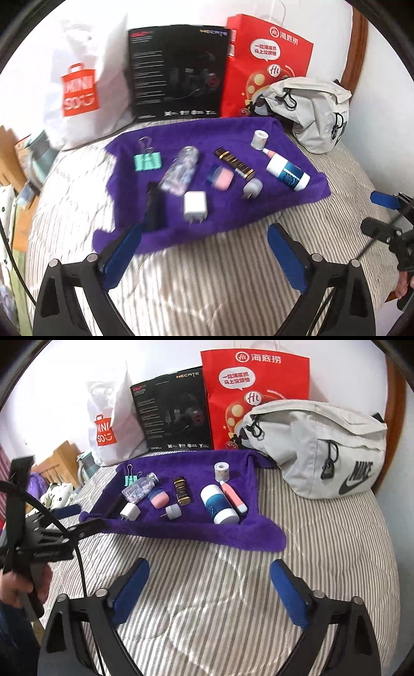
(1) Which is the more distant of the green binder clip @ <148, 162> and the white charger @ <195, 207>?
Solution: The green binder clip.
(2) For this image, is the camera closer to the point at <281, 300> or not, when compared with the grey plug @ <252, 189>? Write 1 for yes and 0 for no.
Solution: 1
(3) If I'm looking through this camera, how far away is the point at <298, 98>?
Solution: Approximately 26.7 cm.
(4) does the camera sit more than 20 cm from the black-gold box @ <234, 163>
Write 1 for yes and 0 for no.
Solution: 1
